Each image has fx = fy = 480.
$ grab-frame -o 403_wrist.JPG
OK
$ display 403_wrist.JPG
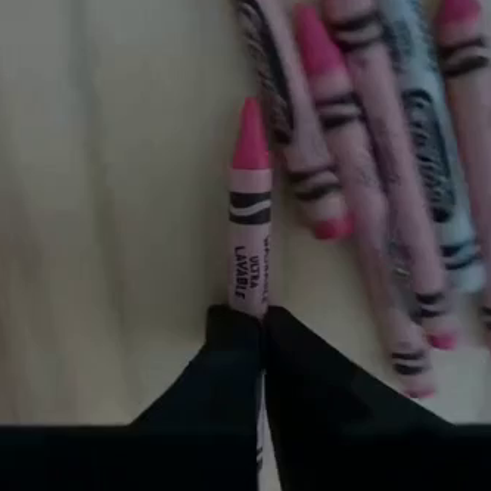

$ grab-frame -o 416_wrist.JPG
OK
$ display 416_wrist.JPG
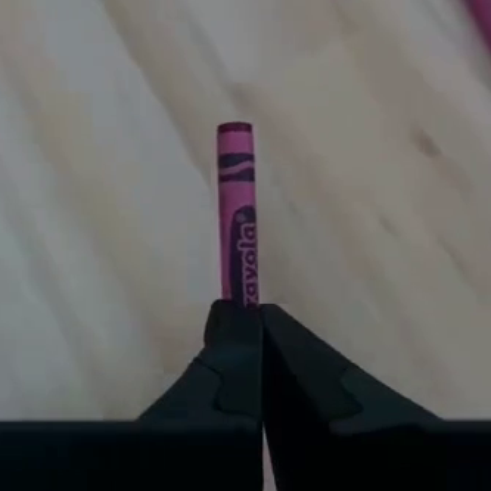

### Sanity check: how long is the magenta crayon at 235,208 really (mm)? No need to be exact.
40 millimetres

